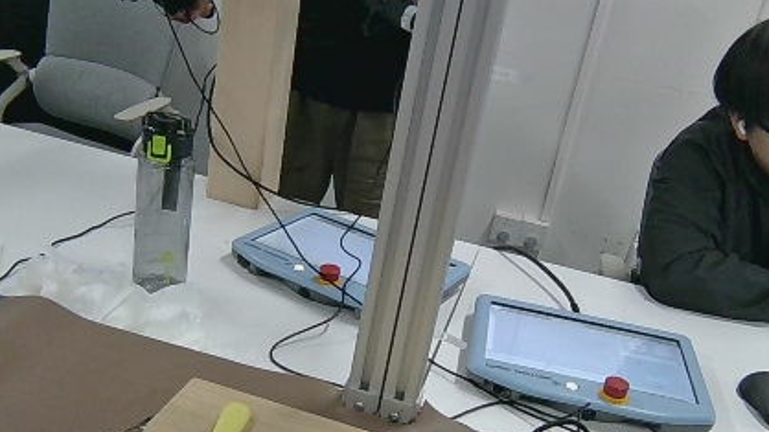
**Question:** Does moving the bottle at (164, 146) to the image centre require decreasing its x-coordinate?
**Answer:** no

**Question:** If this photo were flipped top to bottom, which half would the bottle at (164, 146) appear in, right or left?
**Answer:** left

